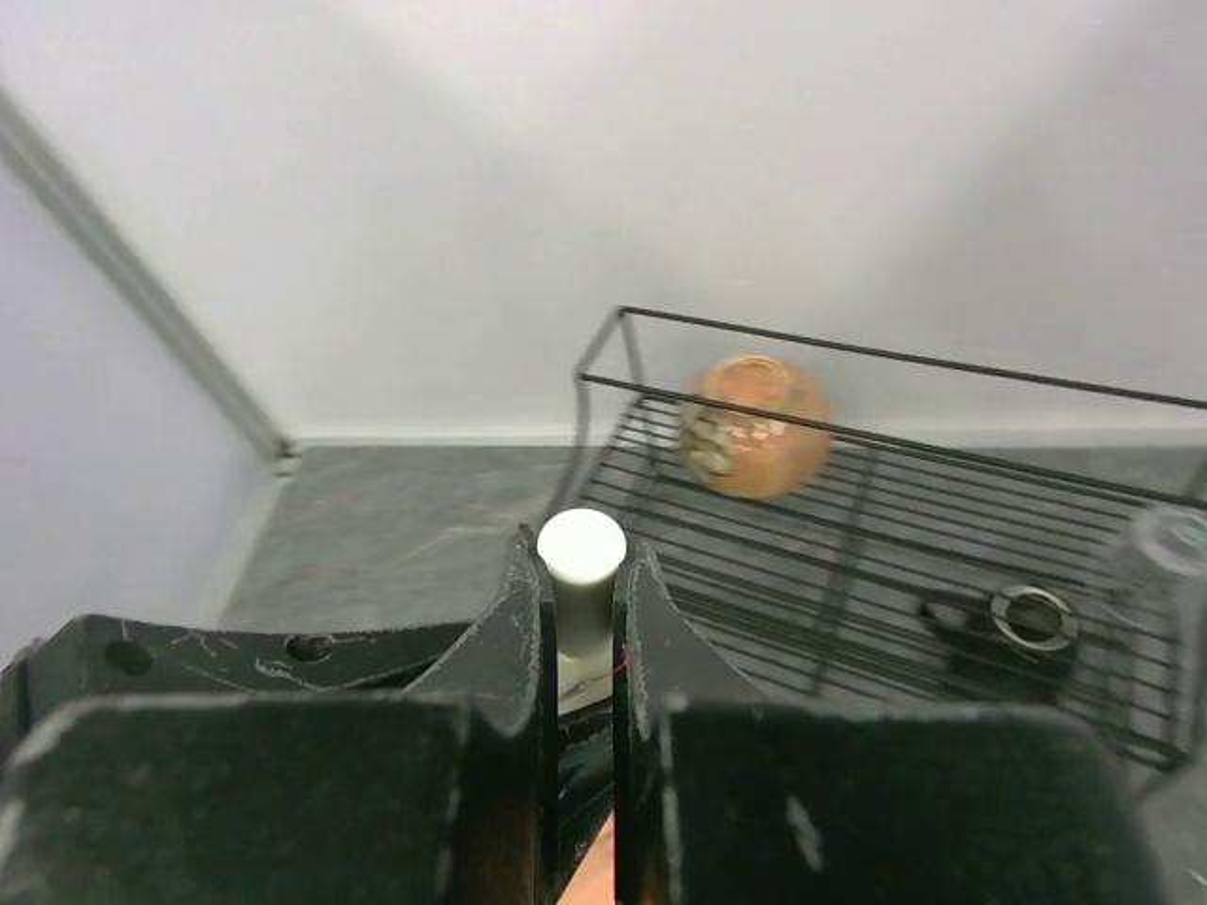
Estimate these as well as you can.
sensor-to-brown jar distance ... 57 cm
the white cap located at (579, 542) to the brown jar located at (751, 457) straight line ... 45 cm
